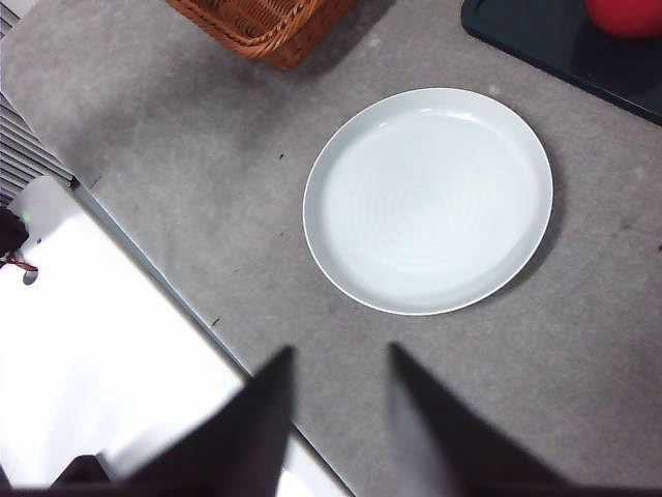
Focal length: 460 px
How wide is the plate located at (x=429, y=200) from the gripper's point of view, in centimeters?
18.5
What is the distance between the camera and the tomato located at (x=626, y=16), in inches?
12.5
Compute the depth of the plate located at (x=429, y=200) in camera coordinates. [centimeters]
36.2
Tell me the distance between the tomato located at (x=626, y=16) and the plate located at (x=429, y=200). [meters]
0.181
